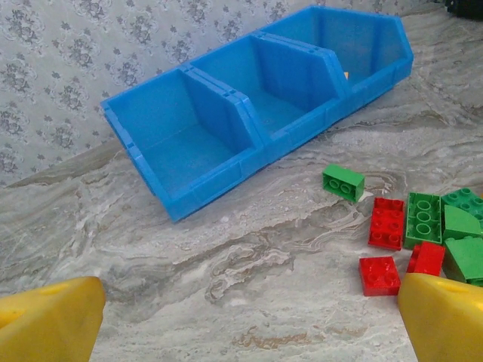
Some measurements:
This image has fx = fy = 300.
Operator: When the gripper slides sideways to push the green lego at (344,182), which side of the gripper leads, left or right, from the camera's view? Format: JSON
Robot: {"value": "right"}
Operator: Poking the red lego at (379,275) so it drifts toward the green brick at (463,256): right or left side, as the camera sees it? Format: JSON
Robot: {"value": "left"}
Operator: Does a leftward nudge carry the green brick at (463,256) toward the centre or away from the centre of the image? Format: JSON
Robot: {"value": "toward the centre"}
